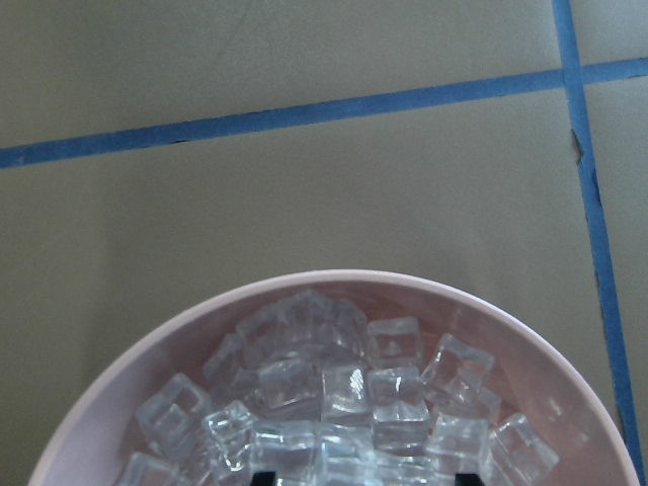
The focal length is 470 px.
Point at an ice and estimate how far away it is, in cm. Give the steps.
Pixel: (395, 346)
Opposite edges: (368, 343), (422, 341)
Size in the image = sqrt((422 - 368)^2 + (343 - 341)^2) = 54 px
Physical size ≈ 2.3 cm
Distance = focal length * physical size / size in the image = 470 * 2.3 / 54 = 20.0 cm
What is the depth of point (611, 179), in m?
0.256
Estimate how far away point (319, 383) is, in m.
0.188
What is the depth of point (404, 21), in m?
0.248
